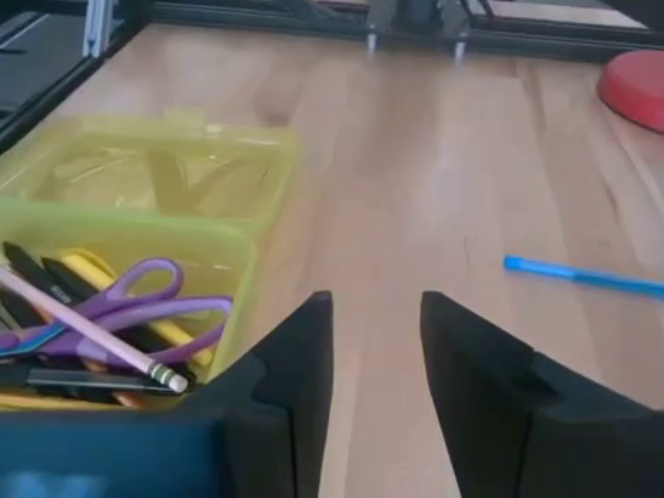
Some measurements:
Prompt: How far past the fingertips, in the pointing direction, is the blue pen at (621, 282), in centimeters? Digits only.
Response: 19.2

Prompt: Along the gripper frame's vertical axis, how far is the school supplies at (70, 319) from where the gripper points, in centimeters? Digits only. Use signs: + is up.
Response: -7.3

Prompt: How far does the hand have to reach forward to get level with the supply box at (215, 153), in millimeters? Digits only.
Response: 315

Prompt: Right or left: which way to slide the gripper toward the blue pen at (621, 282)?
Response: right

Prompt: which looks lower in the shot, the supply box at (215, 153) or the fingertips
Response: The fingertips.

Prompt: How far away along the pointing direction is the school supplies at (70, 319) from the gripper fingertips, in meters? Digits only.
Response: 0.124

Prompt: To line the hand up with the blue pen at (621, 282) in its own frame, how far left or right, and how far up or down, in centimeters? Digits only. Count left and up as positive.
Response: -18.3, -8.2

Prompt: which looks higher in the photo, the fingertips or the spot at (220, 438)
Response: The fingertips.

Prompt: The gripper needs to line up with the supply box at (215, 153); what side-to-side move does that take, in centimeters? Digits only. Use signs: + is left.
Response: +12.1

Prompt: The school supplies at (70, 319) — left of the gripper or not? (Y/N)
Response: Y.

